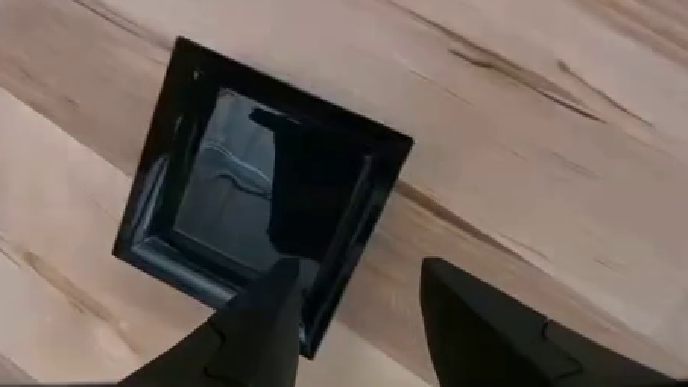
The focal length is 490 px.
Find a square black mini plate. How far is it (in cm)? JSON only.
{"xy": [269, 170], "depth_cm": 13.2}
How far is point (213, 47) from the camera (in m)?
0.14
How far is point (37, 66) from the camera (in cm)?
15.3
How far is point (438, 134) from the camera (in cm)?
12.5
